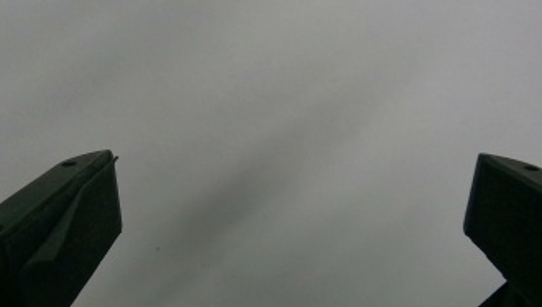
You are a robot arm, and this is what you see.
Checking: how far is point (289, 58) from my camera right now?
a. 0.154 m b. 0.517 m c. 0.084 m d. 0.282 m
a
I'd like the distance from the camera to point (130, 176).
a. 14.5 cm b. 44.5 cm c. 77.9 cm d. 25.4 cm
a
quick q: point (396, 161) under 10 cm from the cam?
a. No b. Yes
a
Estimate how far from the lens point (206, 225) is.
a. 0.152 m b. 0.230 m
a
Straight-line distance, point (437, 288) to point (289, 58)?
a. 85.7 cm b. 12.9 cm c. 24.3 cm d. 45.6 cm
b
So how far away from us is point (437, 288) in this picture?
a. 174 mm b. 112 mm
a
